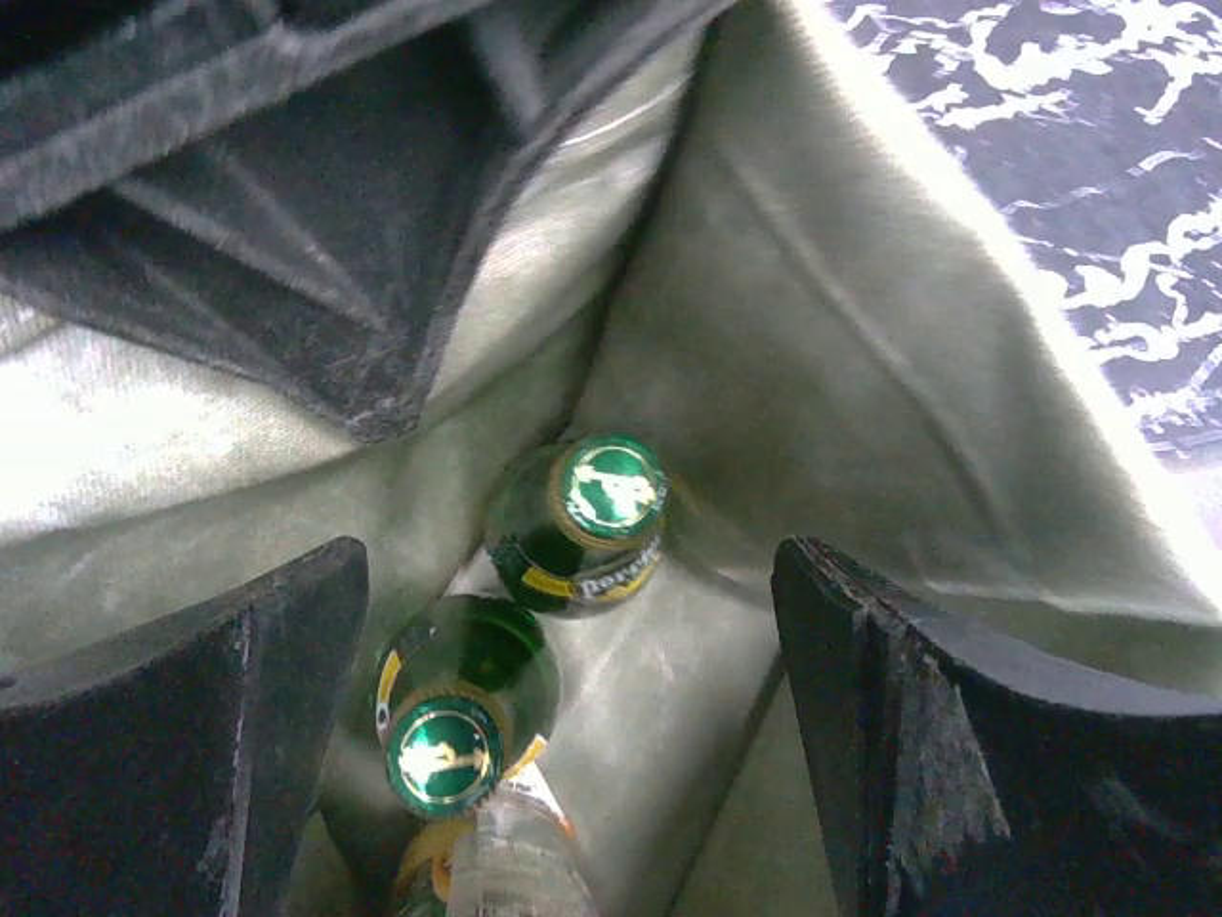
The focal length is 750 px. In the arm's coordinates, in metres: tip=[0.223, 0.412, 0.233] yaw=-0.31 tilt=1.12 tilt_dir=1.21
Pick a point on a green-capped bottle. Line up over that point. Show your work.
Green-capped bottle: at (579, 511)
Spot straight below the gripper: (551, 583)
Error right in the picture ~ 0.004 m
Error up in the picture ~ 0.012 m
Picture right, in the arm's axes = (cos(yaw), sin(yaw)) = (cos(-0.31), sin(-0.31)) = (0.952, -0.305)
Picture up, in the arm's axes = (-sin(yaw), cos(yaw)) = (0.305, 0.952)
Move = error right * picture right + error up * picture up = 0.004 * (0.952, -0.305) + 0.012 * (0.305, 0.952) = (0.007, 0.010) m
New position = tip + move = (0.223, 0.412) + (0.007, 0.010) = (0.230, 0.422) m
Distance to move = sqrt(0.007**2 + 0.010**2) = 0.012 m
Already lined up (within 0.02 m)? 0.012 < 0.02, so yes
